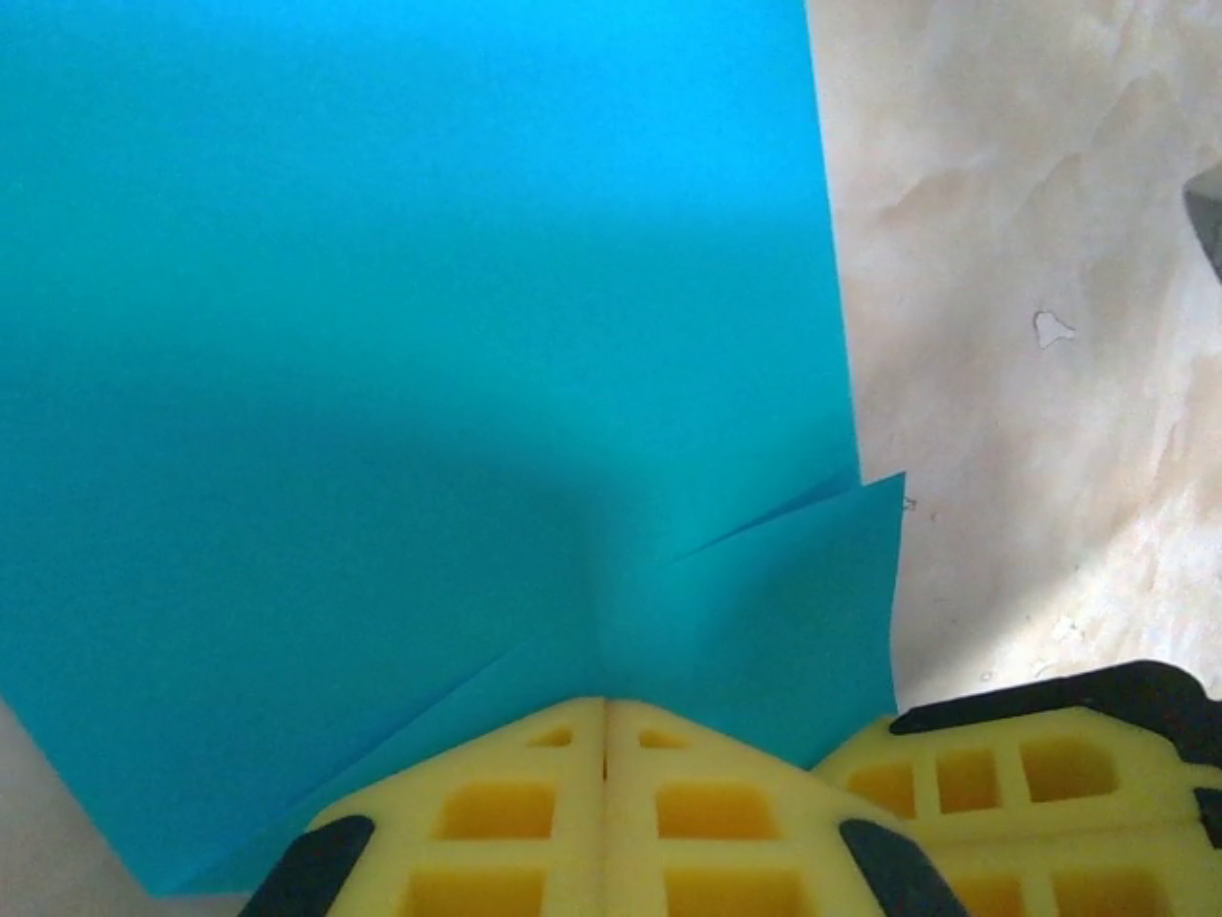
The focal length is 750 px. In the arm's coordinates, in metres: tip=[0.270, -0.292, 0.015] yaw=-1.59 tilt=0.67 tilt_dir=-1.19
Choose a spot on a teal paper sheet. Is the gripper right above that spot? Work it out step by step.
Teal paper sheet: at (426, 367)
Spot straight below the gripper: (602, 737)
Error right in the picture: about -0.022 m
Error up in the picture: about 0.047 m
Picture right, in the arm's axes = (cos(yaw), sin(yaw)) = (cos(-1.59), sin(-1.59)) = (-0.019, -1.000)
Picture up, in the arm's axes = (-sin(yaw), cos(yaw)) = (1.000, -0.019)
Move = error right * picture right + error up * picture up = -0.022 * (-0.019, -1.000) + 0.047 * (1.000, -0.019) = (0.047, 0.021) m
New position = tip + move = (0.270, -0.292) + (0.047, 0.021) = (0.317, -0.271) m
Distance to move = sqrt(0.047^2 + 0.021^2) = 0.051 m
Lined up (within 0.02 m)? 0.051 >= 0.02, so no
